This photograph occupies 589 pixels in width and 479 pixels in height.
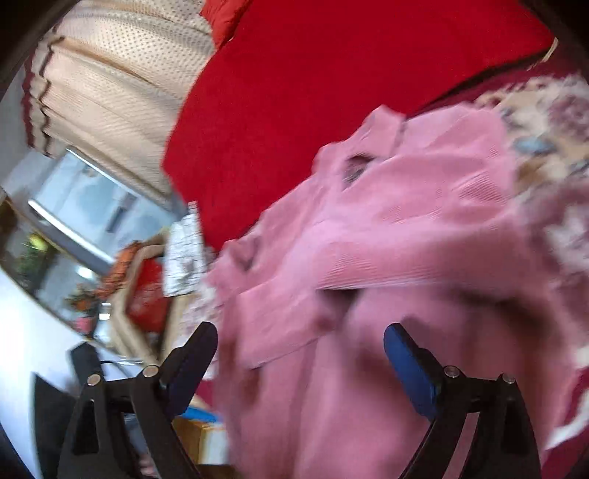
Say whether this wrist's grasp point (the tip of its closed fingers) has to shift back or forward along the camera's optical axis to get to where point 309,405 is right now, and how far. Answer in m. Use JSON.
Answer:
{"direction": "forward", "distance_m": 0.025}

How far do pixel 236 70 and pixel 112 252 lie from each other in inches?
47.02

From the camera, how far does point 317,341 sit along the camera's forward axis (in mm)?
184

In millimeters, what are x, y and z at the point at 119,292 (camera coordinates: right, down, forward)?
(-733, 135, 708)

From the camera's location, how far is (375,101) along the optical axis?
1.062 feet

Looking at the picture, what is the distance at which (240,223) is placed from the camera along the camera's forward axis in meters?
0.695

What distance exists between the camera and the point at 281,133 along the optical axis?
1.555 feet

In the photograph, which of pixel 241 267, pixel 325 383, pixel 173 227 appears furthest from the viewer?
pixel 173 227

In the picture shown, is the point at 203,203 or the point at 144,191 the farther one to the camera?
the point at 144,191

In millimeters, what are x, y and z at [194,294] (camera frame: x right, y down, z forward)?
(-380, 129, 763)

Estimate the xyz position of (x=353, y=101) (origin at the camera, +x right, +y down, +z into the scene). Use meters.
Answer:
(0.107, -0.304, 0.347)

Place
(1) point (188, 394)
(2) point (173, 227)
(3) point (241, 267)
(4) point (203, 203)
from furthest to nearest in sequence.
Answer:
(2) point (173, 227) → (4) point (203, 203) → (3) point (241, 267) → (1) point (188, 394)

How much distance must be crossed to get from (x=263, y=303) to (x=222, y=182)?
0.523 m

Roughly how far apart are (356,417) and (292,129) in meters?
0.522

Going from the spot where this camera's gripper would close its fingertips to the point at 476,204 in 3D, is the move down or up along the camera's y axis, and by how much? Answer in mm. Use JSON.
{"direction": "up", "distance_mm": 71}

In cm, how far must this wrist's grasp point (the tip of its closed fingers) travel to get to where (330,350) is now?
5.6

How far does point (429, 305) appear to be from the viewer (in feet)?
0.394

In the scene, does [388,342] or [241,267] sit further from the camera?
[241,267]

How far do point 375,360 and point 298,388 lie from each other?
8.1 cm

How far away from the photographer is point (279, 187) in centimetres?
54.4

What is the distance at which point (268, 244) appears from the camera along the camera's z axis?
38.0cm

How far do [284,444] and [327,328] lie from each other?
0.394 feet

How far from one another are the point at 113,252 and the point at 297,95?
4.249 feet

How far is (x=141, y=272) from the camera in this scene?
79.6cm

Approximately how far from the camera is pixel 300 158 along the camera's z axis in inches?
18.74

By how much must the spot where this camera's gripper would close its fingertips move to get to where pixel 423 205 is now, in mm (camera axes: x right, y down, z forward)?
(92, -76, 17)

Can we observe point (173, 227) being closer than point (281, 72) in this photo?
No
